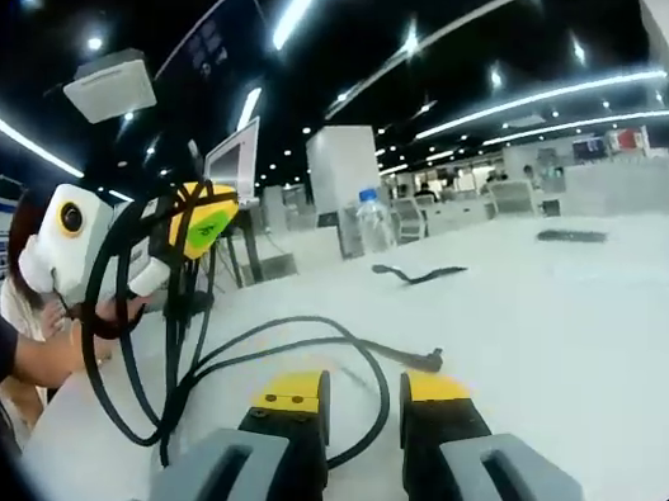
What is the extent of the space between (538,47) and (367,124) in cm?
360.2

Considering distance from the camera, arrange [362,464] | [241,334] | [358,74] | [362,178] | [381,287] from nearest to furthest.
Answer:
[362,464] → [241,334] → [381,287] → [358,74] → [362,178]

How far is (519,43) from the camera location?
208.3 cm

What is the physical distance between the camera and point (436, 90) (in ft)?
12.133

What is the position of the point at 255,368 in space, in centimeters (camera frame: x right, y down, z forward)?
(-6.9, 9.8, 20.5)

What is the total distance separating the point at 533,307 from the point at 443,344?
9.7 centimetres

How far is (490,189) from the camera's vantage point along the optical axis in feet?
6.804

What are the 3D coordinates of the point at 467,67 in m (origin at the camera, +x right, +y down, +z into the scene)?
(1.861, -2.717, 2.923)

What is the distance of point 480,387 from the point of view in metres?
0.124

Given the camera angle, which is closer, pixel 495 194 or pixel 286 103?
pixel 495 194

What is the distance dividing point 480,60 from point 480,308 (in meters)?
4.145

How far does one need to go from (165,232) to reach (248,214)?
2.224 feet

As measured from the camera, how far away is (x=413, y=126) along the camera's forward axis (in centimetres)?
469.8

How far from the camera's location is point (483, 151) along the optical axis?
442.1 centimetres

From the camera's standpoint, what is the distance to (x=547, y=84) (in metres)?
2.753

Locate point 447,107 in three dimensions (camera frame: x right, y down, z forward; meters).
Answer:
(2.037, -2.707, 4.195)

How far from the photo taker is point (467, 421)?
0.061 meters

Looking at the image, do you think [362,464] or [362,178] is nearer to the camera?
[362,464]

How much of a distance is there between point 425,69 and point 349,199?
8.308 feet

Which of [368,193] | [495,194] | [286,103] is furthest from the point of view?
[286,103]

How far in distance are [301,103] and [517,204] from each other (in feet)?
11.561

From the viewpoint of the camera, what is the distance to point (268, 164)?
17.606ft

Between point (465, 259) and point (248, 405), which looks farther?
point (465, 259)
